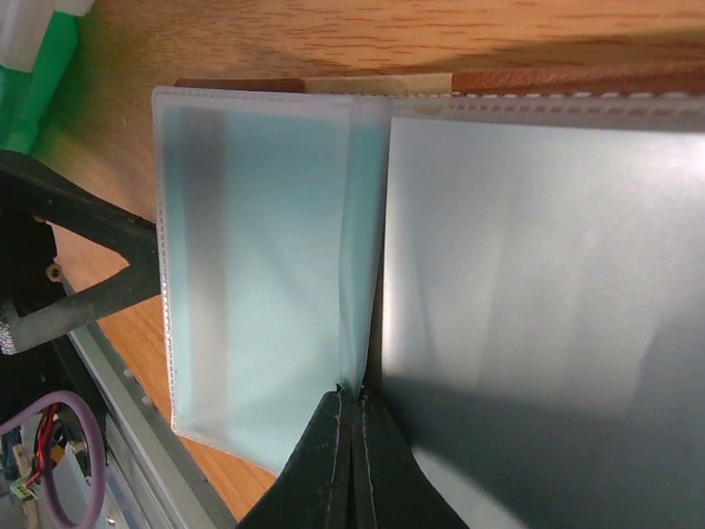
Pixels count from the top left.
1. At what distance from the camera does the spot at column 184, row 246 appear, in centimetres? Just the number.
11.7
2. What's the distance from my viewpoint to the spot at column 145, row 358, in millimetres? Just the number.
205
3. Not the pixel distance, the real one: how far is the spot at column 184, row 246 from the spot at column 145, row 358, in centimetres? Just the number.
11.4
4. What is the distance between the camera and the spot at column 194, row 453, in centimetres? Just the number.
17.9
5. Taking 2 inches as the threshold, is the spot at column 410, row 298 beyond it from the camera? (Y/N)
Y
